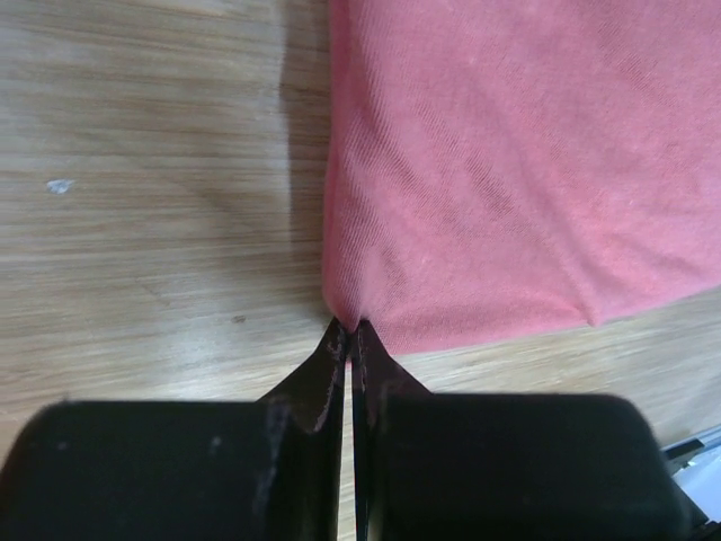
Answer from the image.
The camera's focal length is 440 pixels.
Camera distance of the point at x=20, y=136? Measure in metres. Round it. The point at x=20, y=136 sits about 0.08 m away.
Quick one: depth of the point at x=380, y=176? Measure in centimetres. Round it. Estimated at 12 cm.
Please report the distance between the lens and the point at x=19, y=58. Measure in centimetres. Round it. The depth is 8 cm.
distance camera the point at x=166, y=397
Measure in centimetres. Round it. 14 cm from the camera.
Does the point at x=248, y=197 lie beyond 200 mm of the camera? No
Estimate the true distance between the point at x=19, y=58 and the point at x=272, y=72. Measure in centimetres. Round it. 5 cm
